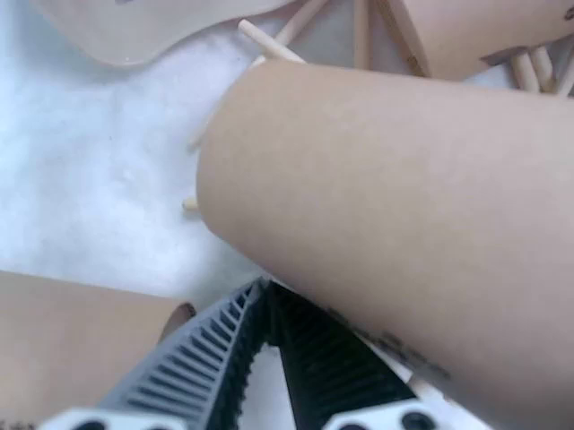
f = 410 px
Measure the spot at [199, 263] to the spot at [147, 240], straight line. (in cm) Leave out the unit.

2.0

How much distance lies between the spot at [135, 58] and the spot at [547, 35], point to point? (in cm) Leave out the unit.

12.9

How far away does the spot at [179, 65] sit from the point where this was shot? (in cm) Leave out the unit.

14.3

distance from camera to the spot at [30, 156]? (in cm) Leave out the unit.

14.7

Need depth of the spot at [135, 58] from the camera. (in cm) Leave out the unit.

14.5

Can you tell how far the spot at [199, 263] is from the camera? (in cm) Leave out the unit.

13.7

